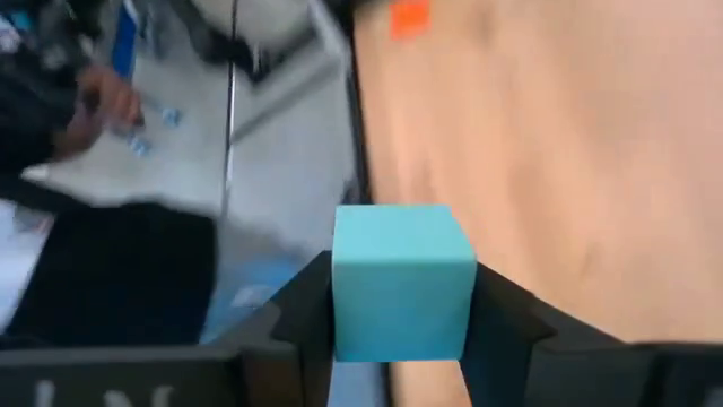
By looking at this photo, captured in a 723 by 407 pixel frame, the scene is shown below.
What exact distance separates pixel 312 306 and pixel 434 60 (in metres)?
0.547

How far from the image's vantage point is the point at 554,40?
439mm

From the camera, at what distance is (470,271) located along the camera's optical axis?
80 millimetres

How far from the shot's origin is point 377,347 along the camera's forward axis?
82mm

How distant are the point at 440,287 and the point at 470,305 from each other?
0.40 inches

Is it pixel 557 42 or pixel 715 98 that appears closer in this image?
pixel 715 98

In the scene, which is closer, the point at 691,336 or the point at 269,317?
the point at 269,317

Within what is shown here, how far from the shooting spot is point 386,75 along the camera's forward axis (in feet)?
1.993

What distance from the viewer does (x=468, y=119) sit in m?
0.486

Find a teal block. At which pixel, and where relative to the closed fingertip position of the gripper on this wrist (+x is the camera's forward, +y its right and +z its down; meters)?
(402, 280), offset (-0.033, -0.002, -0.002)

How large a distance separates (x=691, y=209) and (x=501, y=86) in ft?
0.801

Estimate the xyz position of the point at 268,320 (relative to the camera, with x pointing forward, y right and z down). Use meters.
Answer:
(0.062, -0.016, 0.021)

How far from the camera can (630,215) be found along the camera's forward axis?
337mm

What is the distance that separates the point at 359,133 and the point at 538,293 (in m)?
0.366

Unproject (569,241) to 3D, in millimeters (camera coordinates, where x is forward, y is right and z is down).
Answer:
(364, 210, 41)

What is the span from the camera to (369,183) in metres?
0.567

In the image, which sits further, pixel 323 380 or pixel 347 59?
pixel 347 59

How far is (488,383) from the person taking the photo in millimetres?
74
